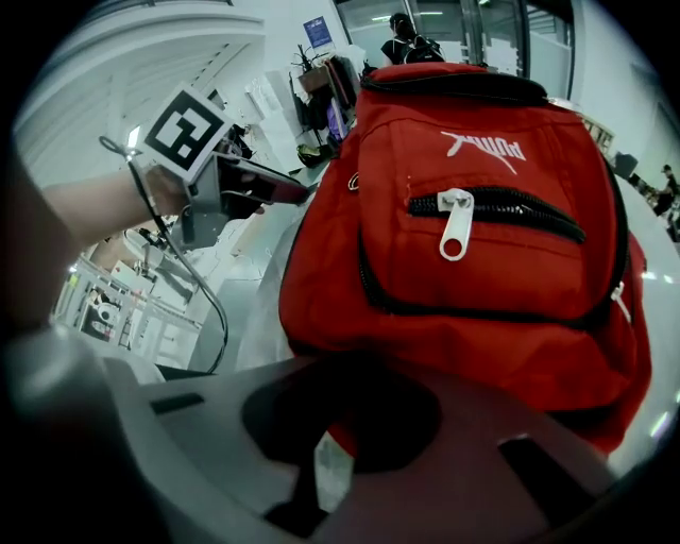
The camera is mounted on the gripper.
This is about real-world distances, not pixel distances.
Tell me the distance between point <262, 199> and point <453, 305>. Use a full sentence. A straight line from point <262, 199> to point <453, 305> would be 8.0in long.
Work out how far point <292, 156> is from point <277, 145>. Tell me briefly. The estimated distance from point <277, 145> to point <292, 156> is 12.5in.
Depth estimate for point <292, 156>, please. Tell me briefly. Point <292, 156> is at a depth of 87.8in.
I'd like to know how much farther point <262, 199> is than point <470, 166> from where the camera is. Use a full sentence. From the camera, point <262, 199> is more distant than point <470, 166> by 3.7in.
